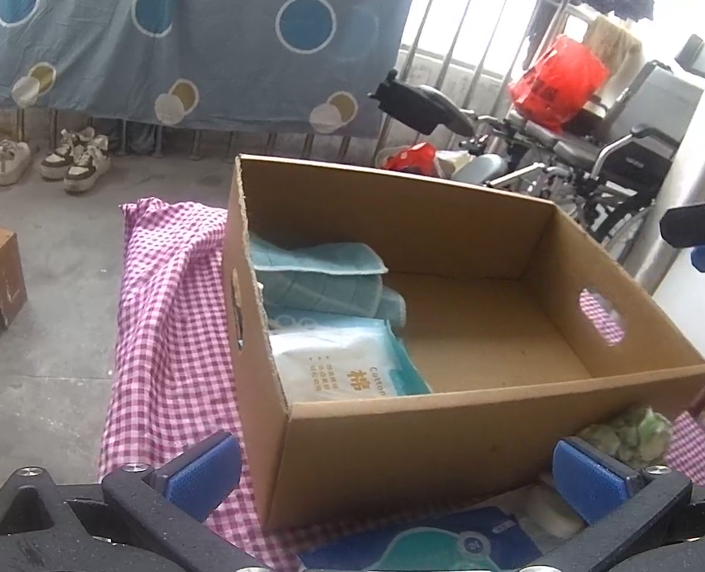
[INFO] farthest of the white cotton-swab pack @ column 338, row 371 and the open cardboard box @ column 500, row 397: white cotton-swab pack
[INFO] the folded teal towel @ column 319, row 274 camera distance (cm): 39
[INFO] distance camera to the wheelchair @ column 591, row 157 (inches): 47
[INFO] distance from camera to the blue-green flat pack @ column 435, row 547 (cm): 23
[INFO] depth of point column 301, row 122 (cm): 168
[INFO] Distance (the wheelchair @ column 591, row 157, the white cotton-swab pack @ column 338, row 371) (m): 1.17
